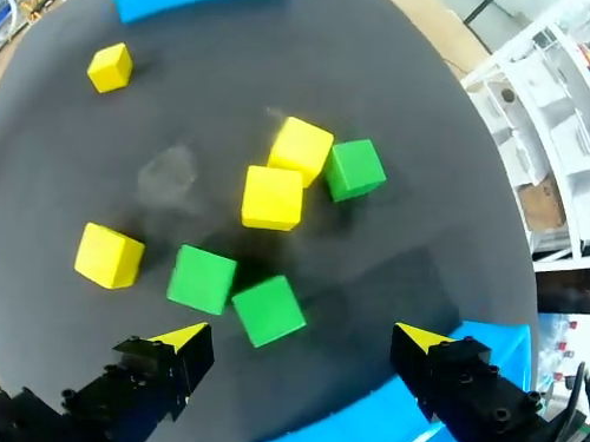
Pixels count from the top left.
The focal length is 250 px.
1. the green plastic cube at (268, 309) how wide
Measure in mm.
30 millimeters
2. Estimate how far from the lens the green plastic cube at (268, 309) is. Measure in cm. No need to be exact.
12 centimeters
